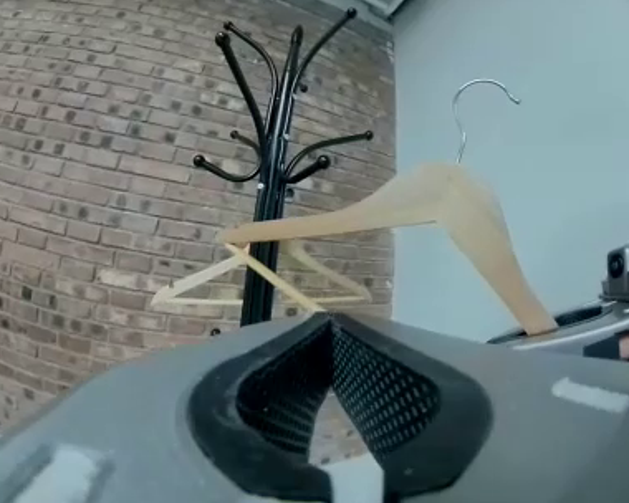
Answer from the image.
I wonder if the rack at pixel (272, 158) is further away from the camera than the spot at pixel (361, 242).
No
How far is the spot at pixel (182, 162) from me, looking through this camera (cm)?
It's roughly 70.3 centimeters from the lens.
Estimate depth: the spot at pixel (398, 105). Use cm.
Roughly 102.1 centimeters from the viewpoint.
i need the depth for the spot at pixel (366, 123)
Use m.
Roughly 0.966 meters from the viewpoint.
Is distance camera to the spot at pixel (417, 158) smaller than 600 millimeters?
No
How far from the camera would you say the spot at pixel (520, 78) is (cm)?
That's 49.1 centimeters.
